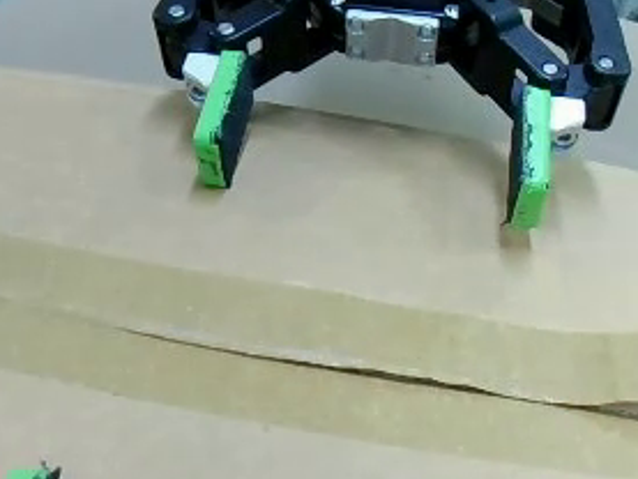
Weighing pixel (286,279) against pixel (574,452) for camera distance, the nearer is pixel (574,452).
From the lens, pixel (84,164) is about 25.3cm away.
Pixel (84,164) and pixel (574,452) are 16.8cm apart.
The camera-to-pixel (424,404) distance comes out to 19.1cm.
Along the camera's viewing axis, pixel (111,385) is 18.4cm out.
